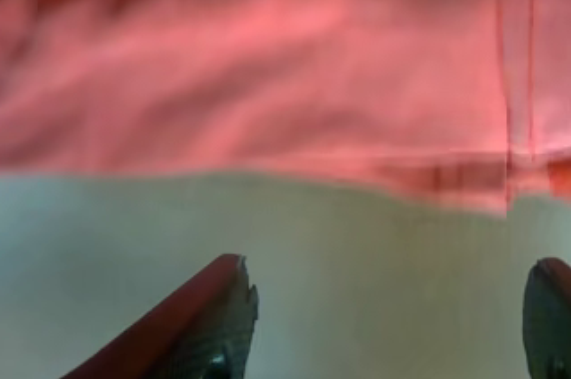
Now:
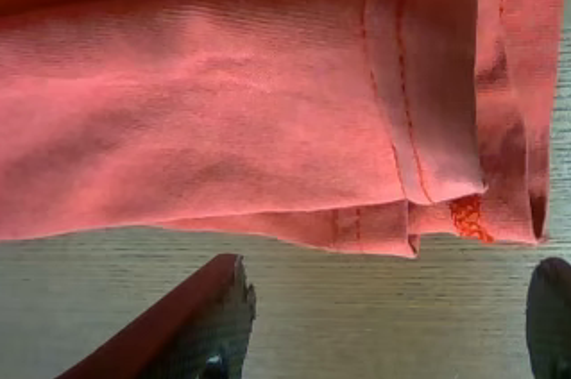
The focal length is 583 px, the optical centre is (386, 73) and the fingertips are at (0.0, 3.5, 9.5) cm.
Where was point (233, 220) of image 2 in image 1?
[347, 167]
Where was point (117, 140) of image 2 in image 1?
[252, 88]
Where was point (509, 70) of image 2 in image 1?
out of view
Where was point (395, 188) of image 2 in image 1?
[502, 144]
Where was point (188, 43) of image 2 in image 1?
[330, 4]
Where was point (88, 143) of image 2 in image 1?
[227, 90]
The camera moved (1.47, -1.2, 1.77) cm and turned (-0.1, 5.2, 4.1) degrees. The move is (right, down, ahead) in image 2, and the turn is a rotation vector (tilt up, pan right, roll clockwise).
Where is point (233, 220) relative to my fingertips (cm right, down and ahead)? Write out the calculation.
Same point in image 1: (347, 167)
Lens distortion: small
With the camera's turn undone = (347, 167) rotated by (0.1, -5.2, -4.1) degrees = (300, 171)
Shift in x = 300 − 233 = 67 px
Pixels from centre = 300 − 386 = -86 px
Depth = (focal length × move right − pixels from centre × move ahead) / shift = (583 × 1.47 − (-86) × 1.77) / 67 = (857.01 − (-152.22)) / 67 = 1009.23 / 67 = 15.1 cm
Right of the camera = (x − centre x) × depth / focal length = (233 − 386) × 15.1 / 583 = -4.0 cm
Down from the camera = (y − centre y) × depth / focal length = (220 − 73) × 15.1 / 583 = 3.8 cm
From the fingertips = (right, down, depth) − fingertips = (-4.0, 3.8, 15.1) − (0.0, 3.5, 9.5) = (-4.0, 0.3, 5.6) cm
Between the fingers? no
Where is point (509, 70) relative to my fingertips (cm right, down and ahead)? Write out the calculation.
Same point in image 1: out of view, so can't triangulate
Estimated depth ≈ 12.4 cm
Right of the camera = (x − centre x) × depth / focal length = (509 − 386) × 12.4 / 583 = 2.6 cm
Down from the camera = (y − centre y) × depth / focal length = (70 − 73) × 12.4 / 583 = -0.1 cm
From the fingertips = (right, down, depth) − fingertips = (2.6, -0.1, 12.4) − (0.0, 3.5, 9.5) = (2.6, -3.6, 2.9) cm
Between the fingers? no
